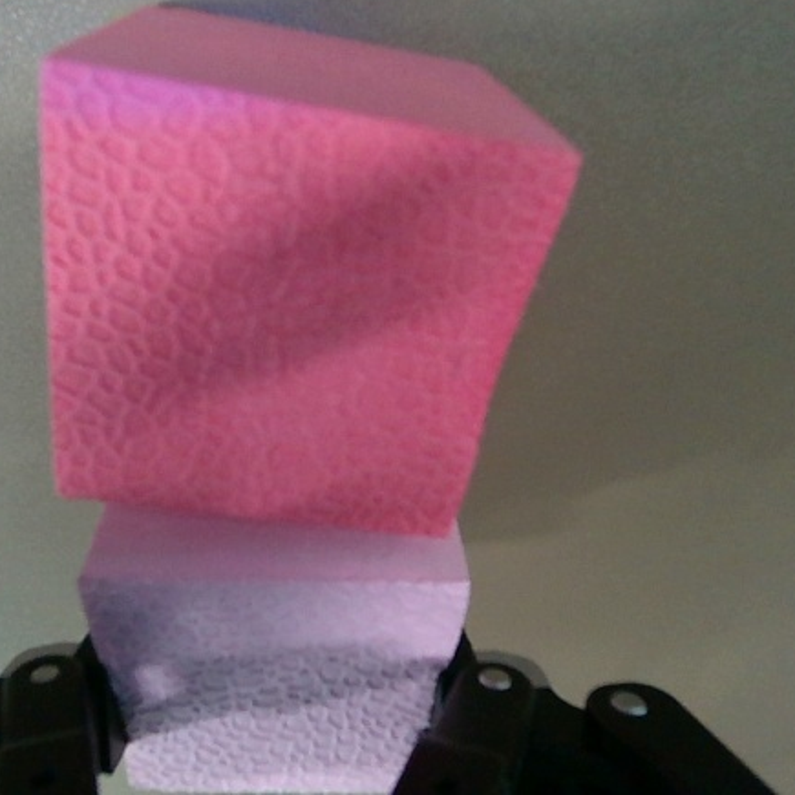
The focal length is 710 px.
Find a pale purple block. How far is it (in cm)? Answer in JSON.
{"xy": [271, 667], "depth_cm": 12.0}
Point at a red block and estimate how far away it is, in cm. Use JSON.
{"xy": [289, 284], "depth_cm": 8.5}
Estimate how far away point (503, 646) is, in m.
0.212
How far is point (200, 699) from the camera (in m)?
0.124
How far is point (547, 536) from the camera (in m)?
0.189
